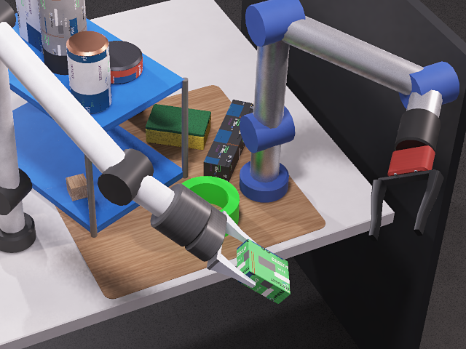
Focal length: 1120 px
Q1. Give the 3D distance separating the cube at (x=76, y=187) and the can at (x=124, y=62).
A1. 0.24 m

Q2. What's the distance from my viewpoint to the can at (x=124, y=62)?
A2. 1.86 m

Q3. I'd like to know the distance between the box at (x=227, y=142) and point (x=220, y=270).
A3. 0.49 m

